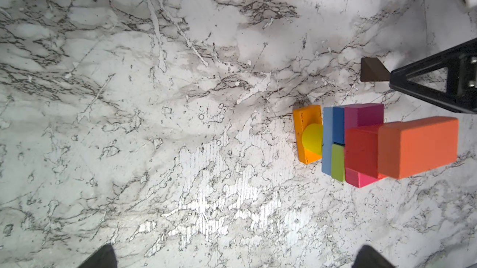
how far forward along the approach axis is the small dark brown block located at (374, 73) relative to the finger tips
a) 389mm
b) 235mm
b
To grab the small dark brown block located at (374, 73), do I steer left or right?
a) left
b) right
b
